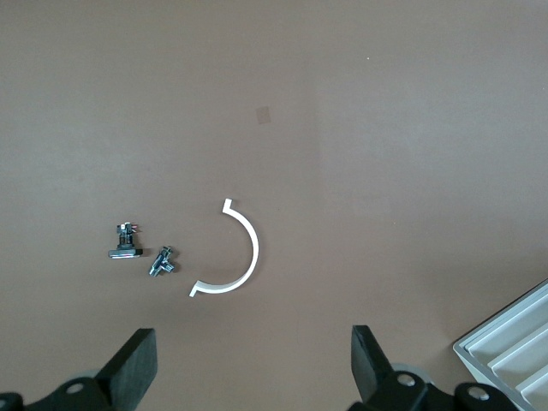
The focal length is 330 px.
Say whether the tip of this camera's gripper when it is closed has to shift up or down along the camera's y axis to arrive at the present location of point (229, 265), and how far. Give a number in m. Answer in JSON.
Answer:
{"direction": "down", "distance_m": 0.045}

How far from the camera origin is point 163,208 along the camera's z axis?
625mm

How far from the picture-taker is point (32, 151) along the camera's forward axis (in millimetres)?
622

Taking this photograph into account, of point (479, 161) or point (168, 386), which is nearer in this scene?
point (479, 161)

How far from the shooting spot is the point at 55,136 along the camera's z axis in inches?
24.39

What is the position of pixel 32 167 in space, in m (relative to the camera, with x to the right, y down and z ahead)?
(-0.464, -0.079, 0.624)

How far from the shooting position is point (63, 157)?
0.622 meters

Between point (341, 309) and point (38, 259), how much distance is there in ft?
1.936

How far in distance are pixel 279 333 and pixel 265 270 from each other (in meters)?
0.127

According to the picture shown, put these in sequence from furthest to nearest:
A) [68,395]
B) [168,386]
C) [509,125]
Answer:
[168,386] → [509,125] → [68,395]

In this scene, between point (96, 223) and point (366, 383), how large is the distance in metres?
0.632

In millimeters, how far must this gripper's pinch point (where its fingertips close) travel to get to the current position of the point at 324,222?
470

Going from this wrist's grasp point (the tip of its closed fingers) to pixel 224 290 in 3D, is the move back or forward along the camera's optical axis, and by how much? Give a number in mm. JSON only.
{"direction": "forward", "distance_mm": 452}

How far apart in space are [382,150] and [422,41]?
0.682 ft

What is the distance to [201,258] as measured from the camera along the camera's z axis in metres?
0.630

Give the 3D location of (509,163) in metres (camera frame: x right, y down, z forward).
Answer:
(0.429, -0.085, 0.608)

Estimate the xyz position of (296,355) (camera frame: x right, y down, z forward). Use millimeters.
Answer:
(39, 284, 640)

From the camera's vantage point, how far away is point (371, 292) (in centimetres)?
62.9

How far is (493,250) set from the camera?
0.619m

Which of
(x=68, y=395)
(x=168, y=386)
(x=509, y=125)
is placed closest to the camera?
(x=68, y=395)

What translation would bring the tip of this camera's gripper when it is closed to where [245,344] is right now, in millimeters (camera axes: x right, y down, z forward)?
(-50, 200, 476)

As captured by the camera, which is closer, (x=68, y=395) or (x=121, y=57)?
(x=68, y=395)

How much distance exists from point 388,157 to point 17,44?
0.715 meters

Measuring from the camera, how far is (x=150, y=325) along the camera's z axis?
0.641 m

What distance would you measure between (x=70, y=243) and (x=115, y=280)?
11.1 centimetres

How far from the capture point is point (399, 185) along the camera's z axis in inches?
24.20

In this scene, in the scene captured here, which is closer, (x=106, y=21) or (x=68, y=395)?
(x=68, y=395)
